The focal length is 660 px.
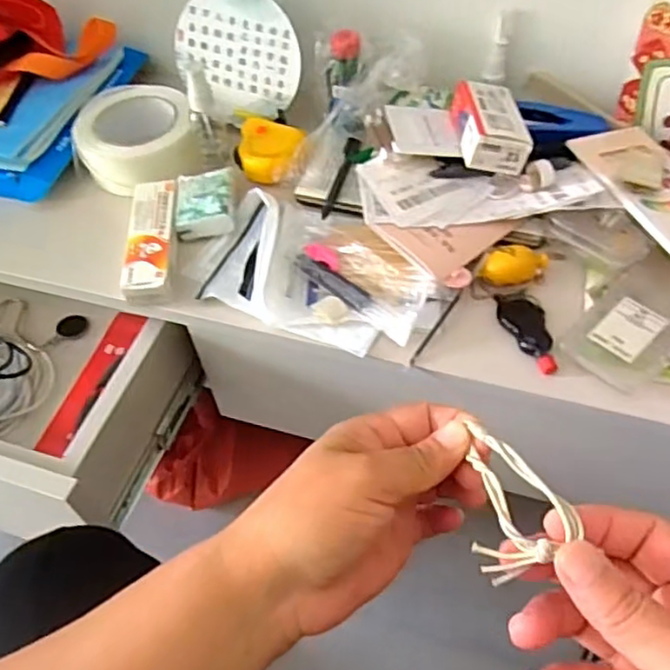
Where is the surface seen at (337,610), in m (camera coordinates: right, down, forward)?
(0.001, 0.122, 0.295)

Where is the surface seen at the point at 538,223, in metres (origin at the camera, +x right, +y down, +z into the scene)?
(0.185, -0.102, 0.599)

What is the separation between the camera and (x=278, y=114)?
71.1 cm

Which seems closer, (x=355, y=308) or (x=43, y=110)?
(x=355, y=308)

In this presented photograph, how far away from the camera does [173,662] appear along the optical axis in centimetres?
26.6

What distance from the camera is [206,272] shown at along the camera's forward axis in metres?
0.611

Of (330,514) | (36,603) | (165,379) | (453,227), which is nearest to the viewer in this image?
(330,514)

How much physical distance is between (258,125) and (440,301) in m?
0.290

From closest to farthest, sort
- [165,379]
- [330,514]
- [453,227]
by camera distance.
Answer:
[330,514] < [453,227] < [165,379]

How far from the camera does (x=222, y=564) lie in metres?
0.275

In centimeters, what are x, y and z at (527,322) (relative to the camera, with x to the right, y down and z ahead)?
(15.8, -1.0, 54.1)

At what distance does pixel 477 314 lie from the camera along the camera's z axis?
22.07 inches

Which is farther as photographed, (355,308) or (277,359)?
(277,359)

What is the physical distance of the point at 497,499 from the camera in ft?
0.885

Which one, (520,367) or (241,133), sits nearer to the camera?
(520,367)

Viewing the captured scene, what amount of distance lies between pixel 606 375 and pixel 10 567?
438 millimetres

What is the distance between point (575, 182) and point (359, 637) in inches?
23.36

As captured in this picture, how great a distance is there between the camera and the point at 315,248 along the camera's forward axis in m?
0.586

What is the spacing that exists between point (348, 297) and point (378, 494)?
0.303m

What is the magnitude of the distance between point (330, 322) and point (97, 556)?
0.249 meters

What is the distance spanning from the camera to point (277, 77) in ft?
2.273

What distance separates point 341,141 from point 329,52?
87 mm

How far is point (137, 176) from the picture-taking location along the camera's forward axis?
2.202 feet
